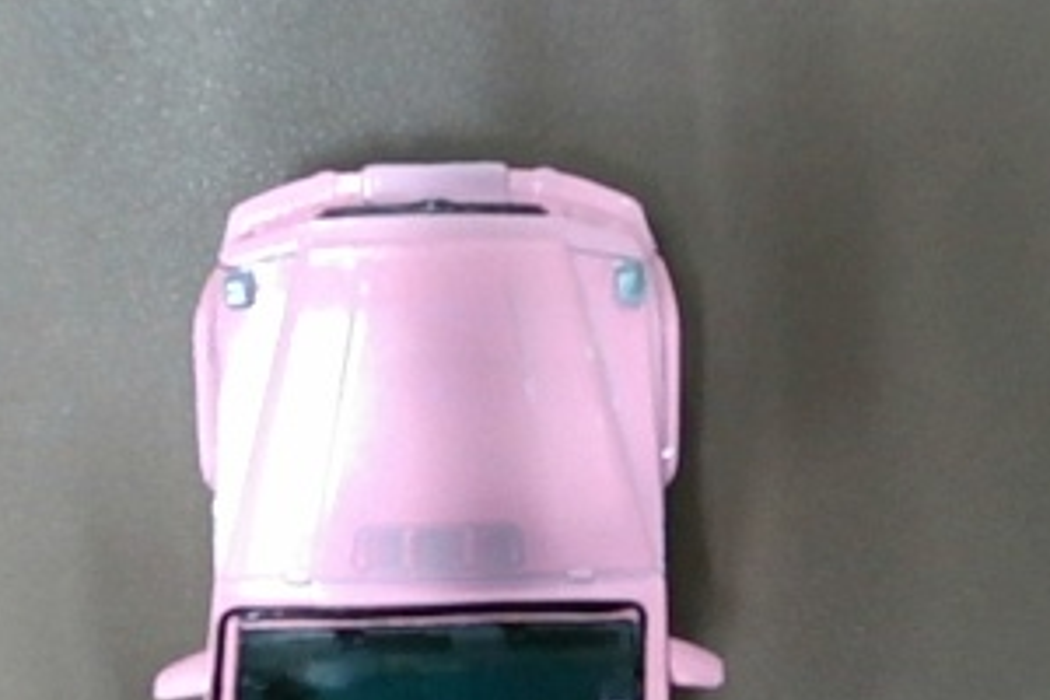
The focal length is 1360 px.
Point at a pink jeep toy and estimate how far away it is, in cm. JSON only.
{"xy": [432, 344], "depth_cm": 13.3}
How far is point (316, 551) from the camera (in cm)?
13.2
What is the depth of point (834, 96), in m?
0.159
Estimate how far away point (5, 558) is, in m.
0.170
